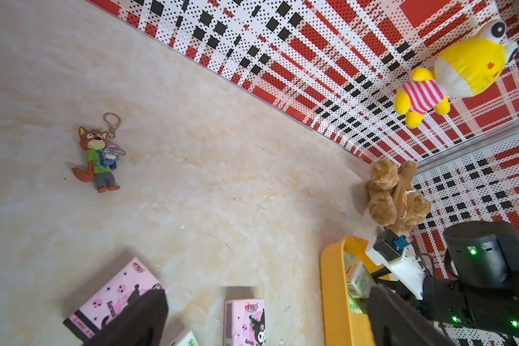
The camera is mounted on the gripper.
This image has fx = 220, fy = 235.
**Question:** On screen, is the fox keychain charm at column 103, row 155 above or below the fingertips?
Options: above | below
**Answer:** above

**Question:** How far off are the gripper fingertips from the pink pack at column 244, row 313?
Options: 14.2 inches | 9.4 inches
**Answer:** 9.4 inches

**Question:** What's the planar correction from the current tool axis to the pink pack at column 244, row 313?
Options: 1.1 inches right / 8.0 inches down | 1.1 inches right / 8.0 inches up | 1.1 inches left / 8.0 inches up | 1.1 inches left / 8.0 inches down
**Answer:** 1.1 inches left / 8.0 inches down

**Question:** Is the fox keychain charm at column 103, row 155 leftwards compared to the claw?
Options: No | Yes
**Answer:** Yes

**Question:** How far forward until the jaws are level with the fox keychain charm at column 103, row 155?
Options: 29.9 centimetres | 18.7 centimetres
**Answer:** 18.7 centimetres

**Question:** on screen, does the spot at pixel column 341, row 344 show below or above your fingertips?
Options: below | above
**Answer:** below

